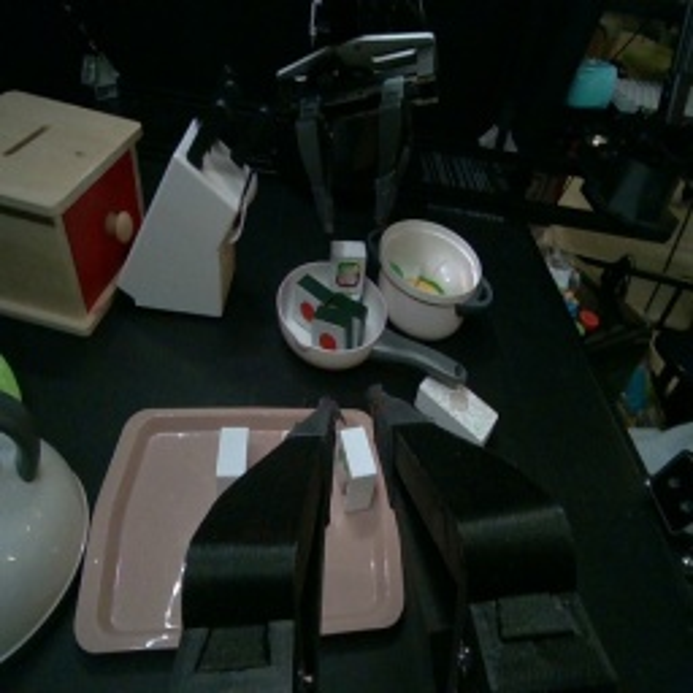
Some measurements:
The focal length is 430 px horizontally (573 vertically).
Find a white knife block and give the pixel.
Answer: (x=185, y=223)
